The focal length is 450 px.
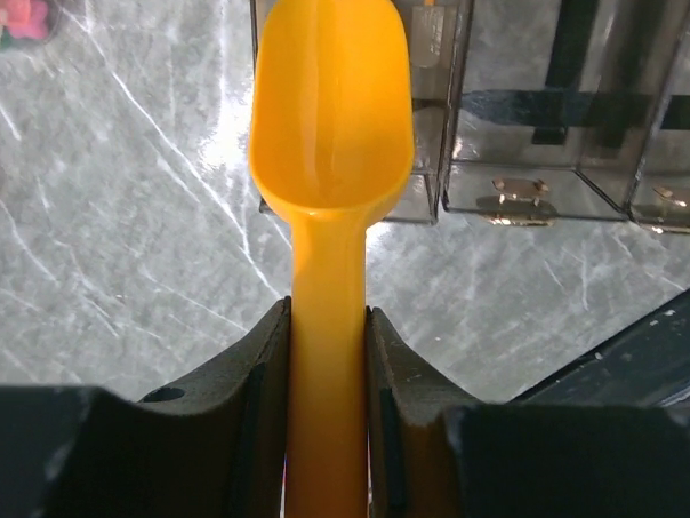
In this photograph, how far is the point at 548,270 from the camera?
0.906 ft

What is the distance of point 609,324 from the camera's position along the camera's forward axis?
11.45 inches

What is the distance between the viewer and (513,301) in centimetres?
29.0

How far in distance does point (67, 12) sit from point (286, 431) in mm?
243

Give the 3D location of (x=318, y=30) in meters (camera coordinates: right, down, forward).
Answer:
(-0.010, -0.083, 0.162)

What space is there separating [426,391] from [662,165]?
23.6 cm

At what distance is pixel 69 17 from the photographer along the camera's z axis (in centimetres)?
23.3

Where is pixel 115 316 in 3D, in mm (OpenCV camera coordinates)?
(-168, 42, 328)

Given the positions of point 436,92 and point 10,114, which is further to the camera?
point 10,114

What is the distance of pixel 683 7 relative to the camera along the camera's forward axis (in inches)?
8.01

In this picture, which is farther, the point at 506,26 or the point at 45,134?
the point at 45,134

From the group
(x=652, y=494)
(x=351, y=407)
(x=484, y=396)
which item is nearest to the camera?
(x=652, y=494)

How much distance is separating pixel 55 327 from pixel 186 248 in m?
0.138

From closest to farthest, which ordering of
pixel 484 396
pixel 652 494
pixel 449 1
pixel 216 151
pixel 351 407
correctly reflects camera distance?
pixel 652 494 → pixel 351 407 → pixel 449 1 → pixel 216 151 → pixel 484 396

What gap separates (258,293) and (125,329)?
0.369ft

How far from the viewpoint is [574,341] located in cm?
30.0

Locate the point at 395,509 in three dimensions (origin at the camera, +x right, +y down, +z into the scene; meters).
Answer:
(0.008, 0.039, 0.068)

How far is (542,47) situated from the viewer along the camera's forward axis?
8.55 inches

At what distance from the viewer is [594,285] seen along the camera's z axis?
27.8cm

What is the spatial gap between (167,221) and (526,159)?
0.219 metres

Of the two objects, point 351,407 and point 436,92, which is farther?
point 436,92

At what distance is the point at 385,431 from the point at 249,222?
225mm

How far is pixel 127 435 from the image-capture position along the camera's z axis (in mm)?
40
